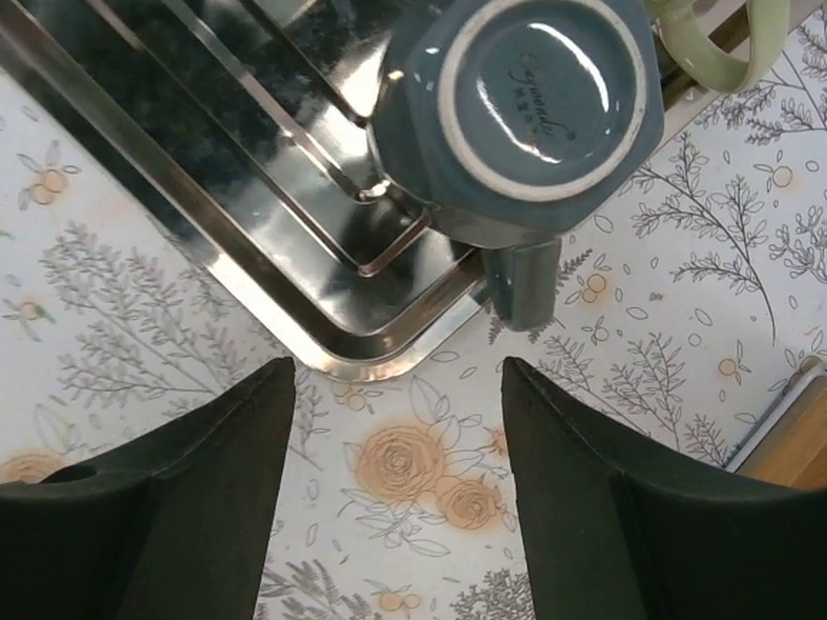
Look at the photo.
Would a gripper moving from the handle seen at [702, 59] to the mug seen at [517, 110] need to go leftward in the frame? yes
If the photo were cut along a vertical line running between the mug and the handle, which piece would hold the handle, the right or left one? right
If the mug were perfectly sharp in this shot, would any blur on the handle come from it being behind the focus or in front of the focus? behind the focus
